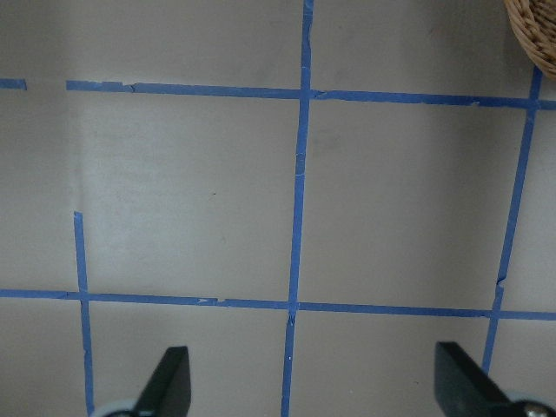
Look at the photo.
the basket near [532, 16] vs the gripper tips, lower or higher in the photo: Higher.
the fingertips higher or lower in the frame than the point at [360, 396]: Higher.
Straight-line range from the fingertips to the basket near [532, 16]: 341mm.
